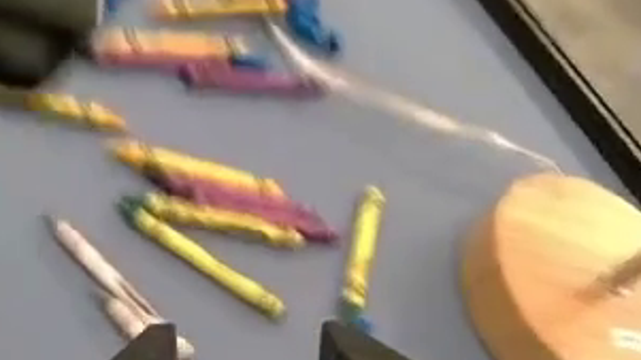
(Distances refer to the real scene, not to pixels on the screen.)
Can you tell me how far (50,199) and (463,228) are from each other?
232 mm

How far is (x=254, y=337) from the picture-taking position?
0.311 meters

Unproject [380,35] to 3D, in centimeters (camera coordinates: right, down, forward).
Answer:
(3.7, -9.6, 49.1)

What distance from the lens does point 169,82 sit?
380mm

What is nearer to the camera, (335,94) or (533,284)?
(533,284)

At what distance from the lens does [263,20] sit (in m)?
0.443

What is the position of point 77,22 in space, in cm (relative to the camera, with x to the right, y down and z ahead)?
(-5.3, -3.4, 14.7)

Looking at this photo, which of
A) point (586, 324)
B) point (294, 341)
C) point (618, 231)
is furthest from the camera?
point (618, 231)

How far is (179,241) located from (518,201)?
18.9cm

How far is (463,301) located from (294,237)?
0.327ft

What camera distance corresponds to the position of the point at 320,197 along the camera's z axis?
38.0 cm

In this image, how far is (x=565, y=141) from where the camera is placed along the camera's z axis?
510 mm

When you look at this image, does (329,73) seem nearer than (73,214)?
No

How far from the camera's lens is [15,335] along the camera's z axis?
0.857 ft

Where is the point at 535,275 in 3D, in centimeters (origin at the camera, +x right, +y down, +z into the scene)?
(10.5, 4.9, 37.0)

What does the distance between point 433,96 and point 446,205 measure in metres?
0.088

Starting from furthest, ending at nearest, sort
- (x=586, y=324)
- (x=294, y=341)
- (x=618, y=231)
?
(x=618, y=231) > (x=586, y=324) > (x=294, y=341)

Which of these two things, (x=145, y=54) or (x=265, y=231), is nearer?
(x=265, y=231)

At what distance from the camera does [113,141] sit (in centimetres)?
34.0

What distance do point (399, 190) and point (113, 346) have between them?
0.639 ft

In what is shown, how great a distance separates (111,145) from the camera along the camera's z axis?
337 mm

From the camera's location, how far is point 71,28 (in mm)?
147

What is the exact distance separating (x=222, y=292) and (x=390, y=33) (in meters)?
0.252
